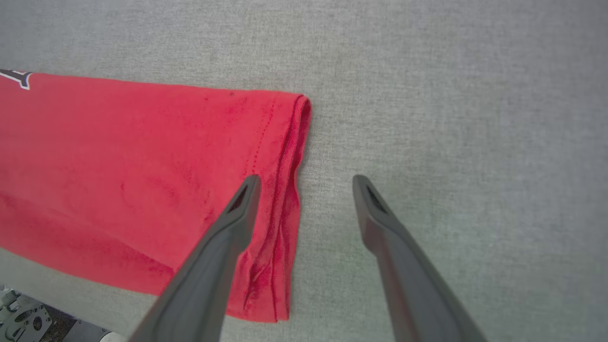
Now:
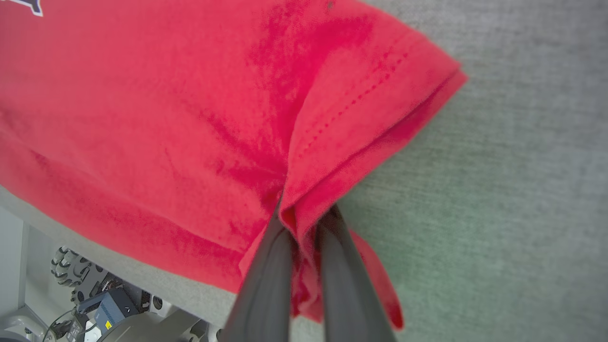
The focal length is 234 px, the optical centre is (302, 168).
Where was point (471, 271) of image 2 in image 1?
[334, 269]
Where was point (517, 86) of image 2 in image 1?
[346, 148]
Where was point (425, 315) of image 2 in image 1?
[310, 306]
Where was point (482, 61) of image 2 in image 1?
[326, 134]
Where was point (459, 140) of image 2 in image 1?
[317, 181]
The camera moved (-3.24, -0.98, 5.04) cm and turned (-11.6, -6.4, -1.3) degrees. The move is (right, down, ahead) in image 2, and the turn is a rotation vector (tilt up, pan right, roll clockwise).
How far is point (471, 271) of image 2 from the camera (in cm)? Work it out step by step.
Match in image 1: (334, 269)
Lens distortion: small
Without the rotation = (334, 269) rotated by (11.6, 6.4, 1.3) degrees = (357, 219)
Shift in x = 357 - 471 = -114 px
Pixels from centre = 357 - 302 = 55 px
Depth = (focal length × move right - pixels from centre × move ahead) / shift = (234 × (-3.24) - 55 × 5.04) / (-114) = (-758.16 - 277.2) / (-114) = -1035.36 / (-114) = 9.1 cm
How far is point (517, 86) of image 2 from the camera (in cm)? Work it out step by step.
Match in image 1: (346, 148)
Lens distortion: too large to triangulate
Depth by eye ≈ 7.7 cm
